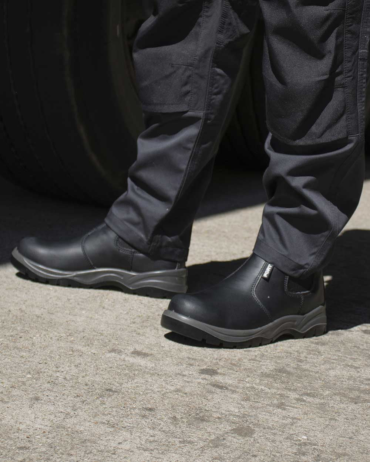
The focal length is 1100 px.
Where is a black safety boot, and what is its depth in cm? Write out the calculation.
Location: (98, 264)
Opposite edges: (12, 252), (186, 277)
Size in pixels = √((186 − 12)² + (277 − 252)²) = 176 px
True size ≈ 29.9 cm
Depth = focal length × true size ÷ size in pixels = 1100 × 29.9 ÷ 176 = 186.9 cm
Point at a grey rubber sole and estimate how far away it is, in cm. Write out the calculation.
Location: (106, 278)
Opposite edges: (12, 263), (187, 288)
Size in pixels = √((187 − 12)² + (288 − 263)²) = 177 px
True size ≈ 30.1 cm
Depth = focal length × true size ÷ size in pixels = 1100 × 30.1 ÷ 177 = 187.1 cm
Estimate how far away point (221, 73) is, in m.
1.762
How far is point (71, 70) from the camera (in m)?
2.101
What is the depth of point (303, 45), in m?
1.600
